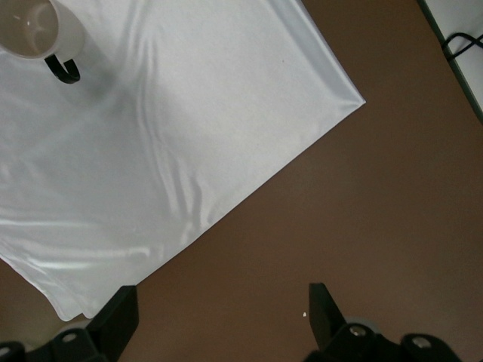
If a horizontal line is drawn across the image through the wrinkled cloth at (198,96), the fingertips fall below it.
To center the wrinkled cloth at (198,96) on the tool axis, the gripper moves 0.062m left and 0.167m up.
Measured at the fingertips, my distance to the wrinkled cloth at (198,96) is 0.400m.
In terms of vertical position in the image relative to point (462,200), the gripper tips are further down.
